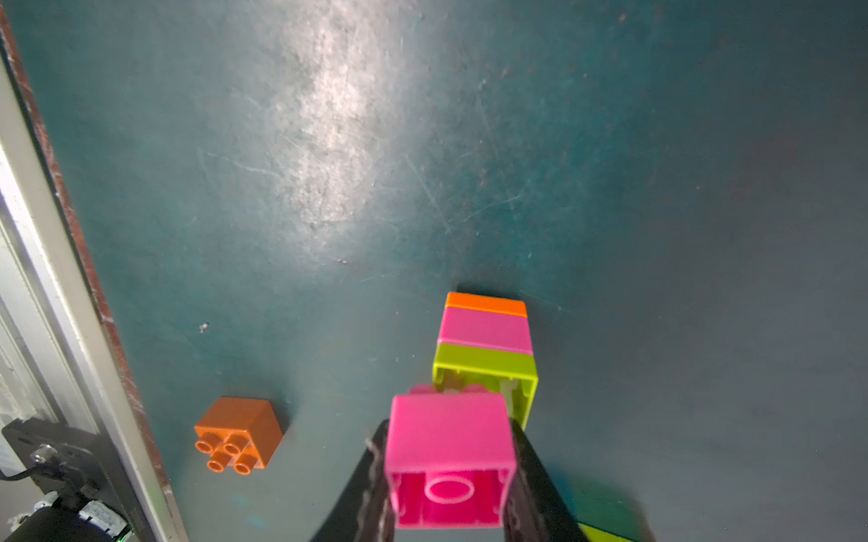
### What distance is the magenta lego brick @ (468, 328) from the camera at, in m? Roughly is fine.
0.11 m

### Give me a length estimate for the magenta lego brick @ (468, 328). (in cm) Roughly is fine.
3 cm

